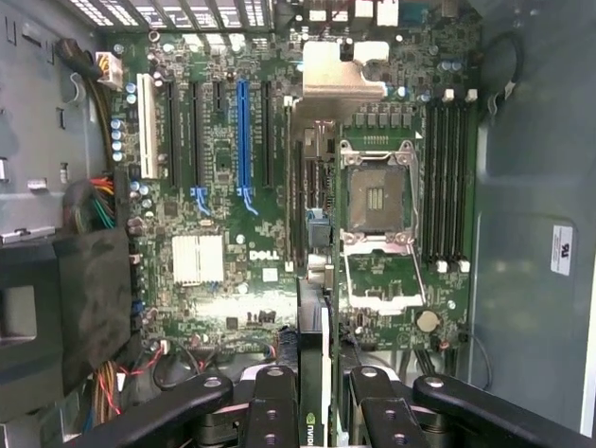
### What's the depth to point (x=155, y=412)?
About 8.4 centimetres

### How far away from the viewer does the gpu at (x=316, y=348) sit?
About 12.9 centimetres

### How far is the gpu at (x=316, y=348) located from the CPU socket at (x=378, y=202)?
About 22.4 centimetres

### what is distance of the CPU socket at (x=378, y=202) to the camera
About 33.3 centimetres

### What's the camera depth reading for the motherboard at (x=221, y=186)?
About 32.9 centimetres

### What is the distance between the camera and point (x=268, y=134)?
About 32.0 centimetres

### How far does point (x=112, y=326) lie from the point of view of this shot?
About 28.1 centimetres

